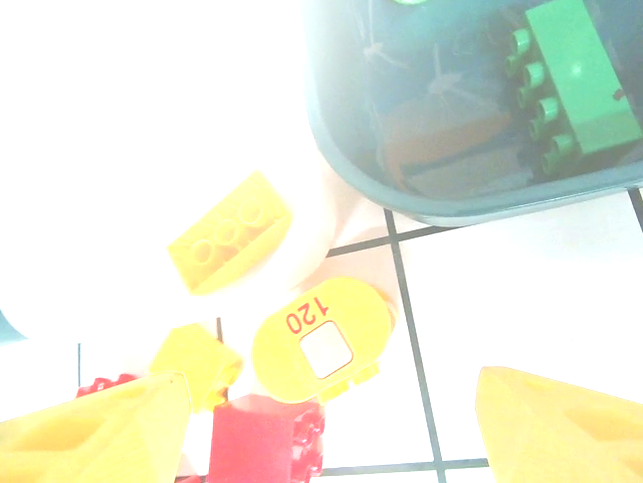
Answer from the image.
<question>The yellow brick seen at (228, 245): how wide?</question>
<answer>3.8 cm</answer>
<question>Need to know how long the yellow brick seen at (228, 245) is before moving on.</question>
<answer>6.3 cm</answer>
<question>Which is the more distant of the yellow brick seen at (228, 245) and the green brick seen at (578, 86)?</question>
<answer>the yellow brick</answer>
